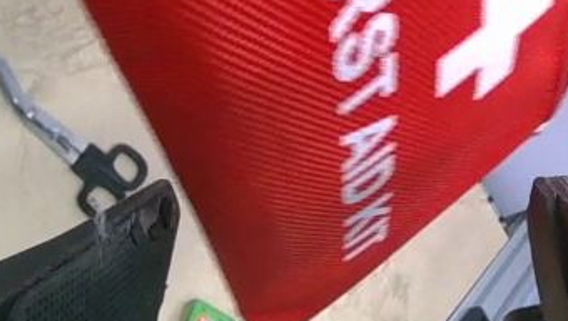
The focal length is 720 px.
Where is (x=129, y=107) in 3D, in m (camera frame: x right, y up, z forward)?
(-0.116, 0.042, 0.575)

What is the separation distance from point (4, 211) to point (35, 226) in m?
0.022

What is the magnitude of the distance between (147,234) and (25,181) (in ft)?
1.286

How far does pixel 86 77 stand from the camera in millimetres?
558

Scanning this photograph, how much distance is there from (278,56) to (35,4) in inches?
19.49

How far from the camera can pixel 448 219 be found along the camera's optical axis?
2.633 feet

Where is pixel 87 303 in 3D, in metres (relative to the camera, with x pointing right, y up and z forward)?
(-0.028, -0.020, 0.114)

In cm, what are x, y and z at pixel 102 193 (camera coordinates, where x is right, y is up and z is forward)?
(-12.4, -2.1, 53.7)

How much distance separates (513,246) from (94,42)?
21.71 inches

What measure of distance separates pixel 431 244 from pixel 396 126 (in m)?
0.659

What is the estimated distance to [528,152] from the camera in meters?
0.871

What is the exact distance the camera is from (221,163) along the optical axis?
115mm

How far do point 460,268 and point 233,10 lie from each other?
0.735 meters

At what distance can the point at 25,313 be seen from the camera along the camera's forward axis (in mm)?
97

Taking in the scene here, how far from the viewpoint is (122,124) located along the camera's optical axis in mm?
565

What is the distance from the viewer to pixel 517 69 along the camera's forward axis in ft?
0.481

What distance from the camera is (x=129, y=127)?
56.9 cm

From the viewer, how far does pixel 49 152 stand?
1.707 feet
